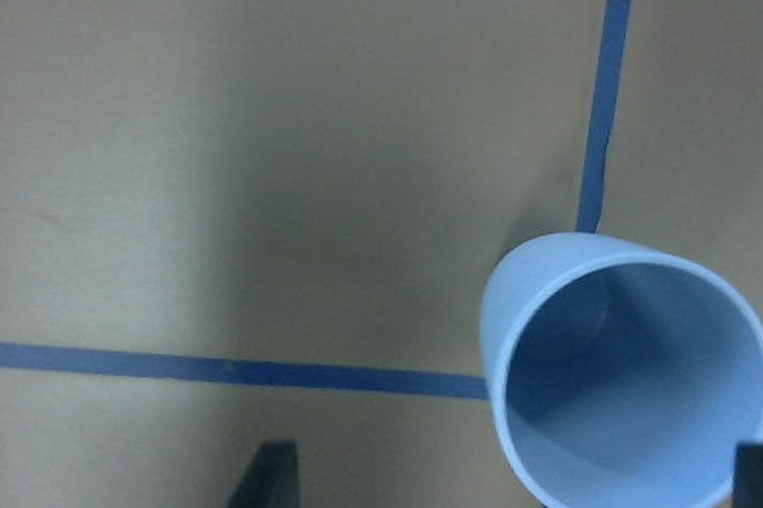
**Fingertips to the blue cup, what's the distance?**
138 millimetres

